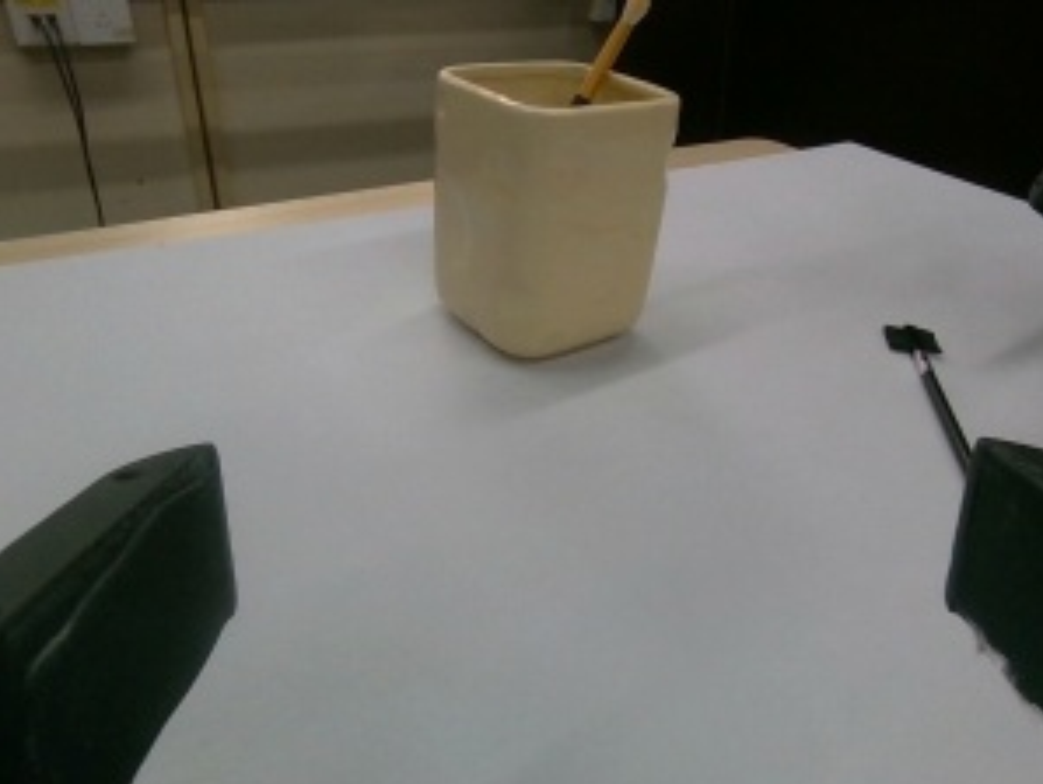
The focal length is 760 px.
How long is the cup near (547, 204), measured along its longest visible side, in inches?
About 5.4 inches
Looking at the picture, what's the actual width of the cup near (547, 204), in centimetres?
About 9.7 centimetres
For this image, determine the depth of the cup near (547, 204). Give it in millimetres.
About 293 millimetres
